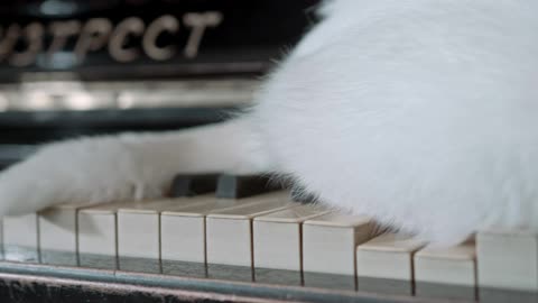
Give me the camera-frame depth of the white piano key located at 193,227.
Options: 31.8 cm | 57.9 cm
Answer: 57.9 cm
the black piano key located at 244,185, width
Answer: 1.2 cm
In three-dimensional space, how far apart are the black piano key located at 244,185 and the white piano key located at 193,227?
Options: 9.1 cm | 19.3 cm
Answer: 9.1 cm
